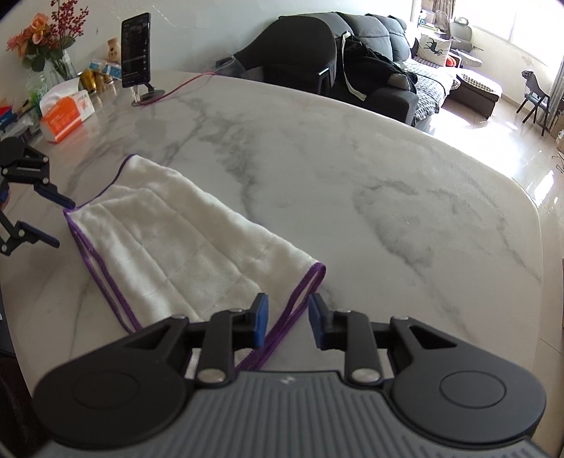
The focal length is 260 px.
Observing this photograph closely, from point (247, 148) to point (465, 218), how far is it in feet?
0.907

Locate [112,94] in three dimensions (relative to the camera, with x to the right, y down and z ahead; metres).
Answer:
(-0.507, -0.401, 0.540)

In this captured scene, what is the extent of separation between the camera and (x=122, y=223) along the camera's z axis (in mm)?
237

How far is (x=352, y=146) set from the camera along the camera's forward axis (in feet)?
1.053

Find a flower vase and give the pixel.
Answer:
[38, 42]

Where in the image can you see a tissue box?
(65, 114)

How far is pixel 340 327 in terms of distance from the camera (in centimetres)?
9.5

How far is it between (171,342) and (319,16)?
1.710 metres

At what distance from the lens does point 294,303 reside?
18.1 cm

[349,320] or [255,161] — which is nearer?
[349,320]

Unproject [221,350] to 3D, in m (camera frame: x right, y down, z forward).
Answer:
(-0.020, 0.033, 0.068)

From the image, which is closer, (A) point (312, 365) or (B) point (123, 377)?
(B) point (123, 377)

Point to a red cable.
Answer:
(183, 84)

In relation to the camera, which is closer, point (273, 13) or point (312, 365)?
point (312, 365)

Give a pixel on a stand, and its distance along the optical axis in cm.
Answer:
[150,96], 46.8 cm

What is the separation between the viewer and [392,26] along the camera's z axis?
1.780 meters

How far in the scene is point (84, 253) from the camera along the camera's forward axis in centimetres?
21.3

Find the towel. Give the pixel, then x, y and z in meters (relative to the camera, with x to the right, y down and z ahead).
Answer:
(183, 253), at (-0.093, 0.016, 0.214)

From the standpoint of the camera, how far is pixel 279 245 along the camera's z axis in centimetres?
21.5

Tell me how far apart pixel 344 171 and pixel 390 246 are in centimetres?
10.9

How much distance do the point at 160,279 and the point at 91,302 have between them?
0.271 feet

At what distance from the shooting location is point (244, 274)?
0.201 m
